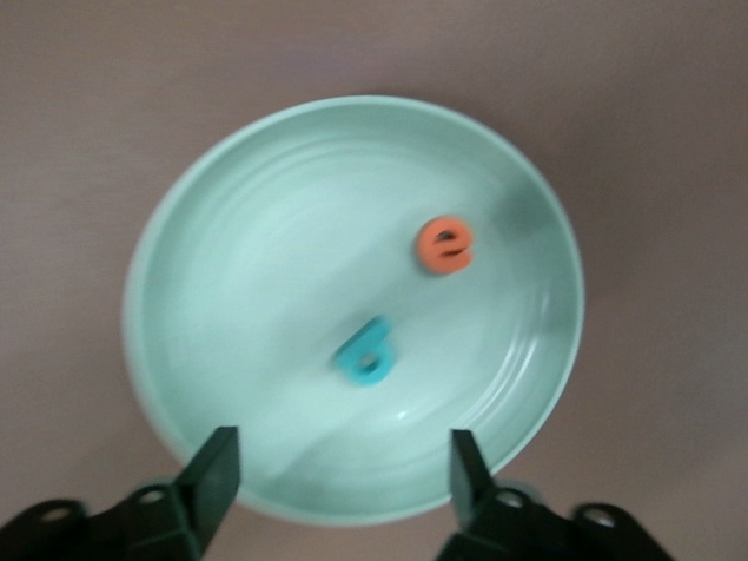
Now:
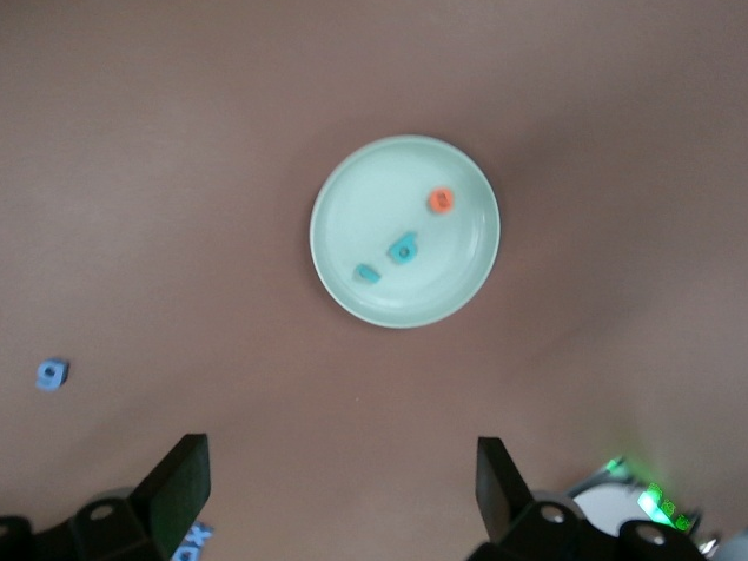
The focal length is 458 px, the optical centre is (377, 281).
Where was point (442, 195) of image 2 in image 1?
[445, 228]
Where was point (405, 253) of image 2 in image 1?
[372, 365]
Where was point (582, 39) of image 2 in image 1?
out of view
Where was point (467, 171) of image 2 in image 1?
[500, 172]
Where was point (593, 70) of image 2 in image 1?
out of view
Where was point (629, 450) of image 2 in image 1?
out of view
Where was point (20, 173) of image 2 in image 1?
out of view
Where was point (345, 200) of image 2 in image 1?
[217, 260]
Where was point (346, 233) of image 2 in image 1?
[231, 332]
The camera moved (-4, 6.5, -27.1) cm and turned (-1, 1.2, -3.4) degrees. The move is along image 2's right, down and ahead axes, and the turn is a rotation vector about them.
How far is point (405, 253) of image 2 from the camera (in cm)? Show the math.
In image 1: (372, 365)
Lens distortion: small
With the camera's turn undone = (372, 365) rotated by (1, -1.2, 3.4) degrees = (358, 356)
Shift in y = 356 − 253 = 103 px
Pixels from centre = 356 − 281 = 75 px
Depth = (focal length × move down − pixels from centre × move ahead) ÷ shift = (458 × 6.5 − 75 × (-27.1)) ÷ 103 = (2977 − (-2032.5)) ÷ 103 = 5009.5 ÷ 103 = 48.6 cm
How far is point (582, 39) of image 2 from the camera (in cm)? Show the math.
In image 1: out of view, so can't triangulate
Depth by eye ≈ 45.9 cm
